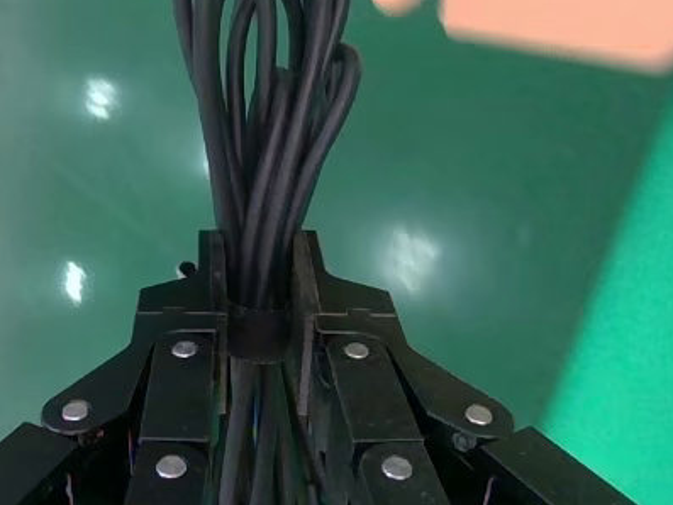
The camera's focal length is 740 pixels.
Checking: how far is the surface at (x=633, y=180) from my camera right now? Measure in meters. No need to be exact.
approximately 0.45 m
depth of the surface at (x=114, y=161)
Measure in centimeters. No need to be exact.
approximately 87 cm
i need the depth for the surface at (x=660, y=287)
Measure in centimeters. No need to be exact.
approximately 44 cm
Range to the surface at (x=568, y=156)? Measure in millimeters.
approximately 471 mm
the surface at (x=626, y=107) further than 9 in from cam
yes
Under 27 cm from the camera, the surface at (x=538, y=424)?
no
